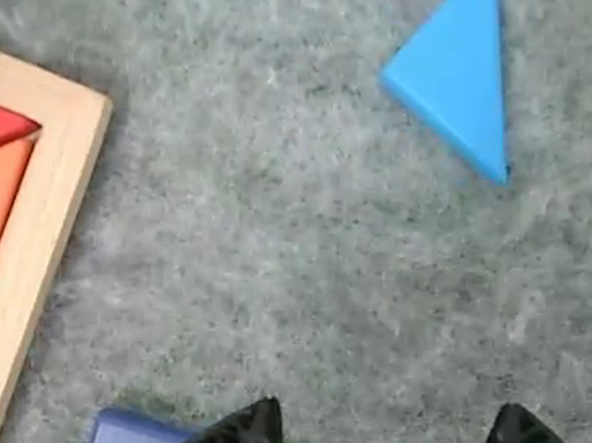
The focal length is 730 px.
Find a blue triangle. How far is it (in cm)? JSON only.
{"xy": [445, 75], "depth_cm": 15.0}
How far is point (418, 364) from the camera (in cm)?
16.3
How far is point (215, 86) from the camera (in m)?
0.152
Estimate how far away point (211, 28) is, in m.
0.151
